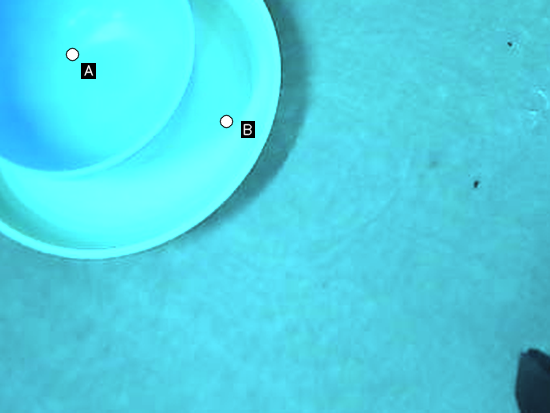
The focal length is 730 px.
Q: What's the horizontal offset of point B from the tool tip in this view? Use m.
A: left by 0.012 metres
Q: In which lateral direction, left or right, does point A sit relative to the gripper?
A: left
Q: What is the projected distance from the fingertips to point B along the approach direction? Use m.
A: 0.301 metres
